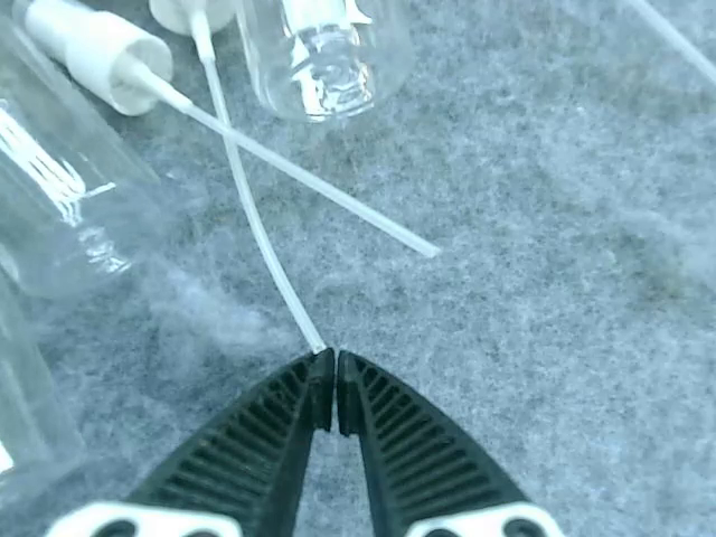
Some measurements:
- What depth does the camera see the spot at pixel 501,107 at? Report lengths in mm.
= 149
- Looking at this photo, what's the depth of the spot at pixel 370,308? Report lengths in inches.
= 5.6
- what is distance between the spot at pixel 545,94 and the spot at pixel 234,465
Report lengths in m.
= 0.130
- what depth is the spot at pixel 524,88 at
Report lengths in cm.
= 15.0
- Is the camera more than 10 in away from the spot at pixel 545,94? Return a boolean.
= False
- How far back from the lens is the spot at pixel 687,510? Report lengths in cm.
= 13.2
